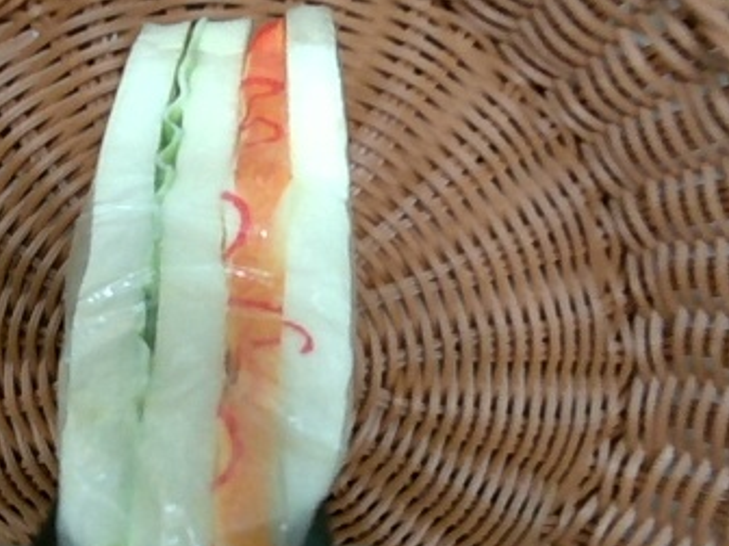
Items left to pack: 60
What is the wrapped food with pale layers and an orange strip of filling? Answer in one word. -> Sandwich
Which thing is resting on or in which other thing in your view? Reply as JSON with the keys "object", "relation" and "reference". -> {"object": "wrapped sandwich", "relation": "in", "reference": "brown woven basket"}
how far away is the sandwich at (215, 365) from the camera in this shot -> 13.8cm
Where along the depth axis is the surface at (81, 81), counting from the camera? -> 21.4cm
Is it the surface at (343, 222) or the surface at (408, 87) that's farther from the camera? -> The surface at (408, 87)
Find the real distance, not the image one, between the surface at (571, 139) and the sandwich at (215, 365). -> 13.7cm
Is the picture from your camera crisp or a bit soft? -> The picture is a bit soft, with fine details looking slightly blurred.
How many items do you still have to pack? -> There are 60 items left to pack.
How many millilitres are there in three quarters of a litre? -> Three quarters of a litre is 750 millilitres.
